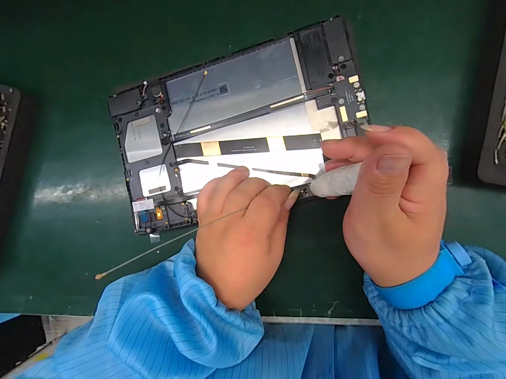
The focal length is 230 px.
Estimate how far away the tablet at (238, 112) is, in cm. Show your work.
Endpoints: (122, 168), (364, 89)
Real span ≈ 24.1 cm
Span in pixels = √((364 - 122)² + (168 - 89)²) = 255 px
Distance from the camera = focal length × real span / span in pixels = 230 × 24.1 / 255 = 21.7 cm
